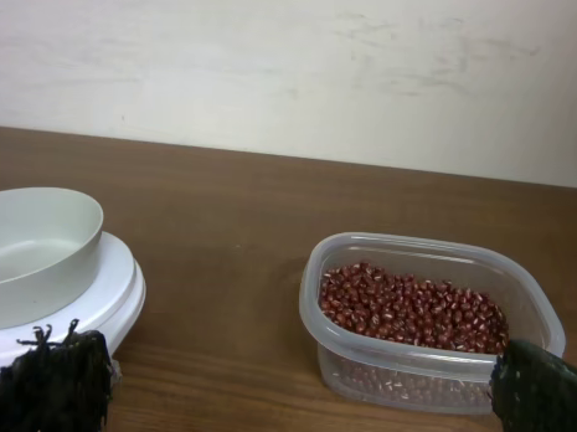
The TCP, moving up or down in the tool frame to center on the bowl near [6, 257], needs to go 9.2 centimetres down.
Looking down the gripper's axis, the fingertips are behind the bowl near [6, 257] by 19.1 centimetres.
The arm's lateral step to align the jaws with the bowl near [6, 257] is 23.4 centimetres left.
